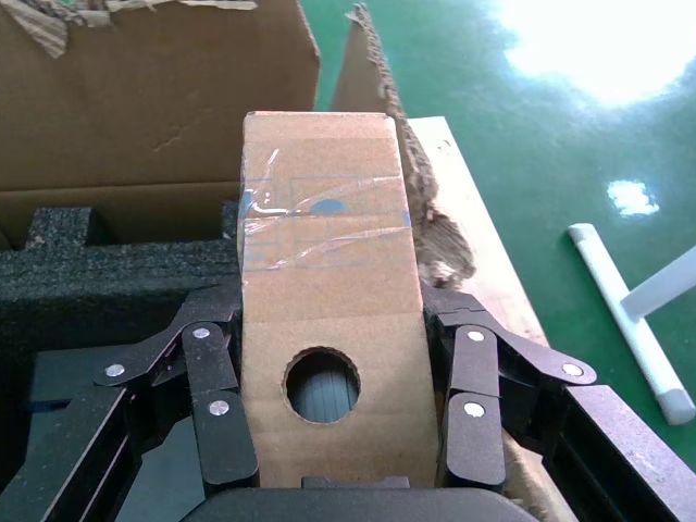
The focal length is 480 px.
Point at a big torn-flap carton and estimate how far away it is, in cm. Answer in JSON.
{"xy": [108, 97], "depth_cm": 28.7}
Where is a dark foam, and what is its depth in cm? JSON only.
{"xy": [53, 283], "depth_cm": 31.7}
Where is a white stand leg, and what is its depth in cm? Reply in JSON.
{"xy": [625, 321], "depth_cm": 120.7}
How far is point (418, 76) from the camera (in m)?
1.588
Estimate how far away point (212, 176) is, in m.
0.353
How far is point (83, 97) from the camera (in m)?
0.285
